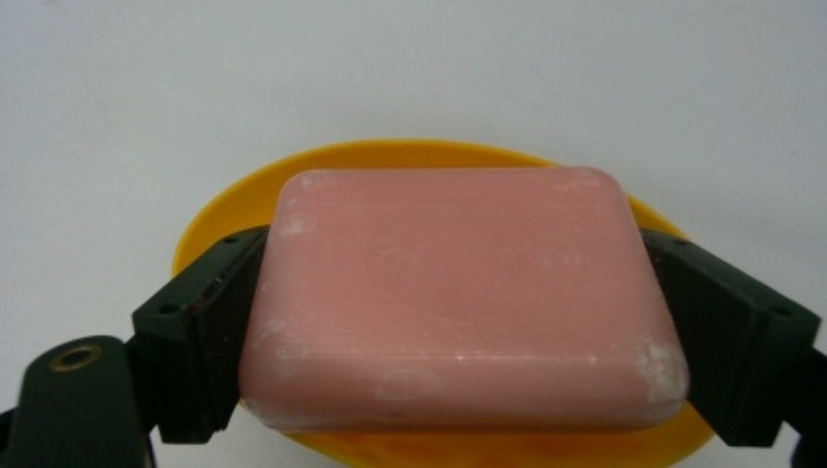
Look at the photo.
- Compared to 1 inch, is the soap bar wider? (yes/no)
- yes
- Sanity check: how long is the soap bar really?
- 2.8 inches
